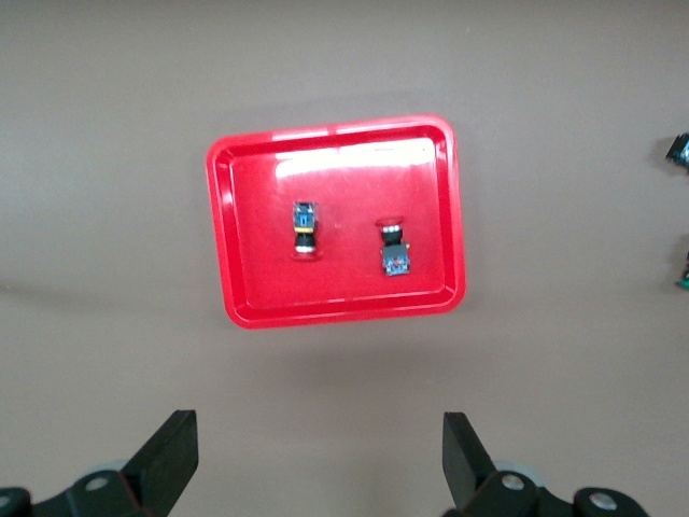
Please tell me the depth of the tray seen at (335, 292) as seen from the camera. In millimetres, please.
Approximately 601 mm
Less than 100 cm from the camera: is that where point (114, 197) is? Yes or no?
Yes
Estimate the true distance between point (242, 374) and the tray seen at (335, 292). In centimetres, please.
Approximately 18.9 cm
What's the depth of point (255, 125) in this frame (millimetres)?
Approximately 573 mm
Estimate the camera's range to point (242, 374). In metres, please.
Approximately 0.625 m
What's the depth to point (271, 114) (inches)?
Approximately 22.5 in
